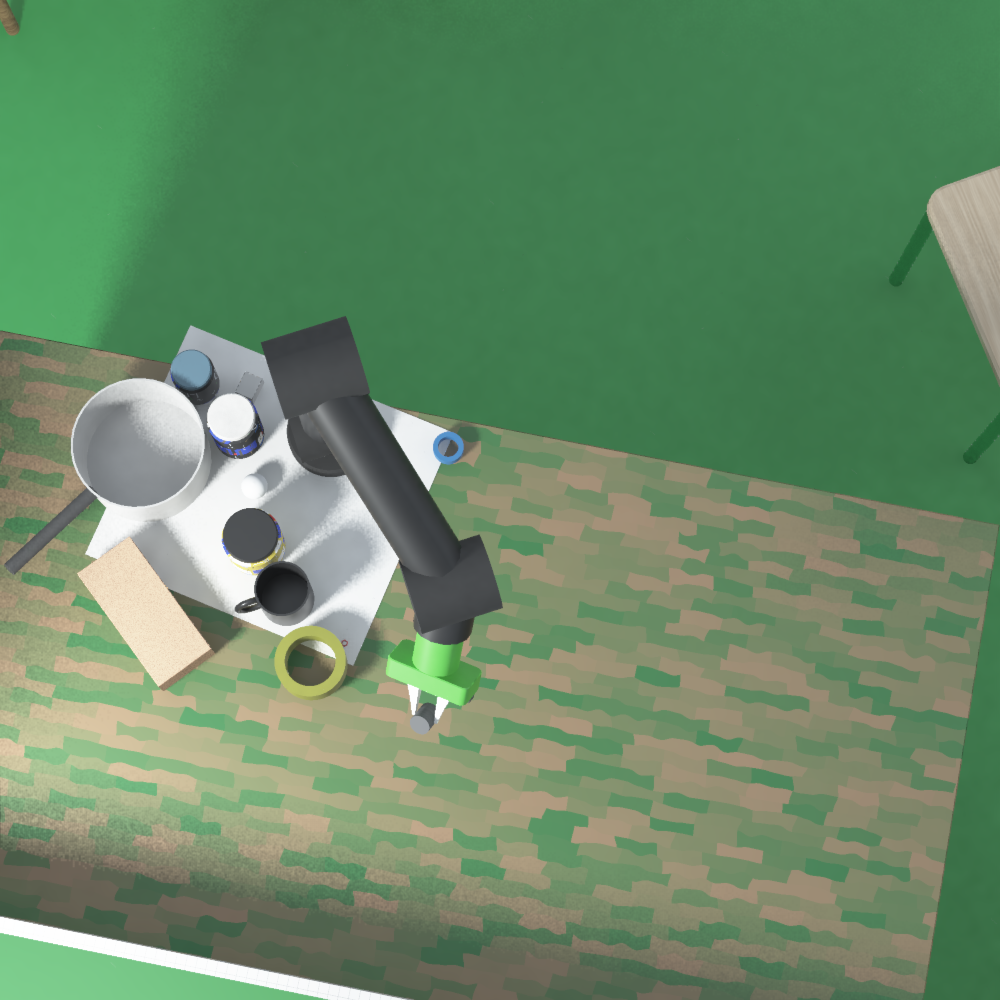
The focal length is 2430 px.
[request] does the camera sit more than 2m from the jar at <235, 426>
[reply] yes
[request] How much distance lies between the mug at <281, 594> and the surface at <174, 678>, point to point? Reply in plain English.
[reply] Close to 0.21m.
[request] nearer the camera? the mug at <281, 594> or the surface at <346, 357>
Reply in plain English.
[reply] That's the surface at <346, 357>.
